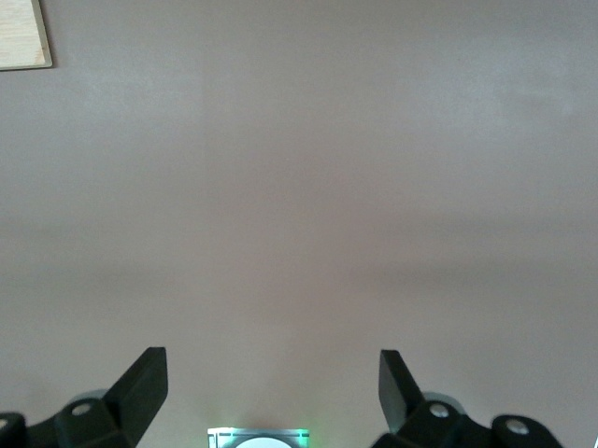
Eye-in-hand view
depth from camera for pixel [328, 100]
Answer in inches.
21.7 in.
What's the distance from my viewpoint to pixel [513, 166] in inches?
22.7 in.
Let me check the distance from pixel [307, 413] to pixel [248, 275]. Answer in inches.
11.9 in.
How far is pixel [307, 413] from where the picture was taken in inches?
27.1 in.
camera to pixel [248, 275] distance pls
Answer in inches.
24.4 in.
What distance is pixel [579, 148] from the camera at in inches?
22.4 in.
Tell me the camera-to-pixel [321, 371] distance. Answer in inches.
26.2 in.
